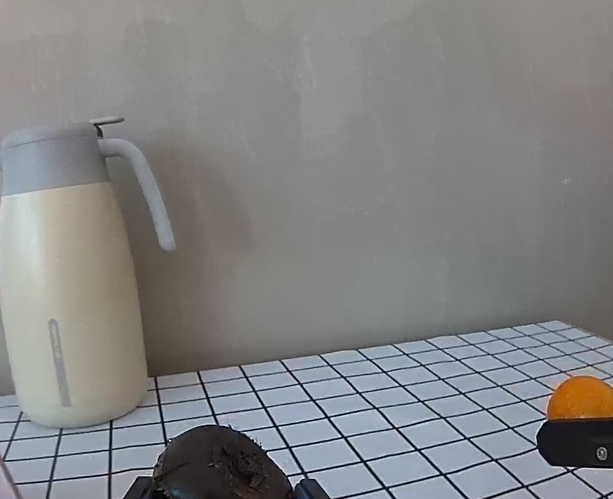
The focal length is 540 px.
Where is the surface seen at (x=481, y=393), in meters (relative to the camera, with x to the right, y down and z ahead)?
(0.173, 0.133, 0.495)

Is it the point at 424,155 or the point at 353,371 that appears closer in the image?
the point at 353,371

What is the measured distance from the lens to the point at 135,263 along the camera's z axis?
1.876 ft

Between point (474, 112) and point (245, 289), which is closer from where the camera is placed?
point (245, 289)

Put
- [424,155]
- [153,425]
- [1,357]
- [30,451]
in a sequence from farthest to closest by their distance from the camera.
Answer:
[424,155] > [1,357] > [153,425] > [30,451]

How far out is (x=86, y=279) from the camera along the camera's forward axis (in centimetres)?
43.1

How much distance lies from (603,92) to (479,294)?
414 mm

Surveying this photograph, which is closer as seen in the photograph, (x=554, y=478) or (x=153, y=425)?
(x=554, y=478)

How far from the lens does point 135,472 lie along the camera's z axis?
0.363 m

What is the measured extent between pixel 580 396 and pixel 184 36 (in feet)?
1.744

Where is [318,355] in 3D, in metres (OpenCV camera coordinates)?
(0.014, 0.121, 0.615)

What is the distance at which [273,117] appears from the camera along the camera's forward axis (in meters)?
0.606

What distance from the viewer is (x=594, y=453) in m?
0.178

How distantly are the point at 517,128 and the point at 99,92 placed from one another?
538 millimetres

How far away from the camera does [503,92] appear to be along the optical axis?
2.290 feet

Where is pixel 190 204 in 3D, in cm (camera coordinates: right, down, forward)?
(-12.5, -5.2, 58.6)

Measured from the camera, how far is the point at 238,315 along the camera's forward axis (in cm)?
61.3

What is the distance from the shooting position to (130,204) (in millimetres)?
554

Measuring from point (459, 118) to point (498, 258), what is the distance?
7.67 inches

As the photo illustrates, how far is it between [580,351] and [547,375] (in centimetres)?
10.6

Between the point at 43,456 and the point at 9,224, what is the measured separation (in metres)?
0.201

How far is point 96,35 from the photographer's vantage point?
0.538m

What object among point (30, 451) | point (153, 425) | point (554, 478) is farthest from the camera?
point (153, 425)
